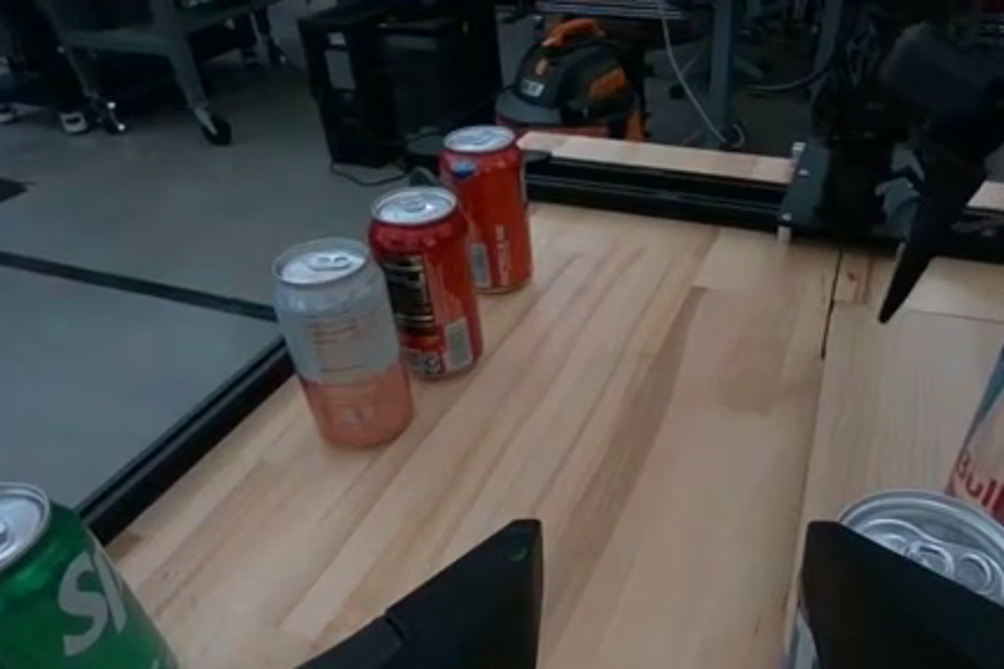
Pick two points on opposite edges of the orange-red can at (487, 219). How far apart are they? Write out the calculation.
Real span ≈ 12.8 cm
Opposite edges: (478, 126), (494, 291)
Apparent span = √((494 − 478)² + (291 − 126)²) = 166 px
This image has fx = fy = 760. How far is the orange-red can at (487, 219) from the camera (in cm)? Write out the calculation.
Depth = focal length × real span / apparent span = 760 × 12.8 / 166 = 58.6 cm
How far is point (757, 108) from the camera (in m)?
3.258
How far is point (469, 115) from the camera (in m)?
2.833
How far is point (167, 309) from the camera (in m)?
2.192
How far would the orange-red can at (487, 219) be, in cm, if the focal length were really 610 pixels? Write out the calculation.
Depth = focal length × real span / apparent span = 610 × 12.8 / 166 = 47.0 cm
